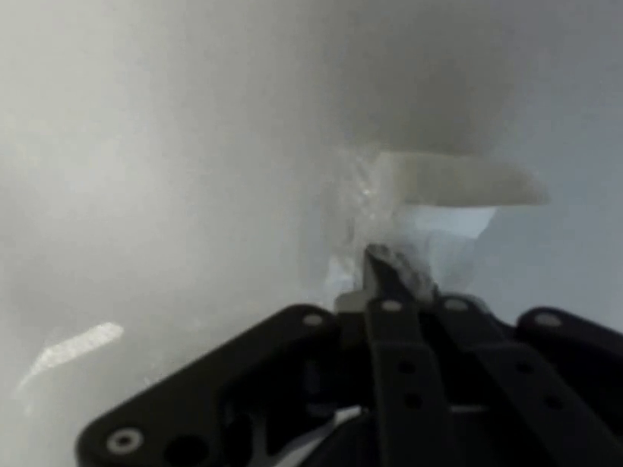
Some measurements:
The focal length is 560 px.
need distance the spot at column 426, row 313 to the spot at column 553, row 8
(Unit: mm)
94 mm
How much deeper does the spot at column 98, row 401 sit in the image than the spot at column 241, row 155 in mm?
52 mm
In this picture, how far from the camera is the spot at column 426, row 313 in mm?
131 mm
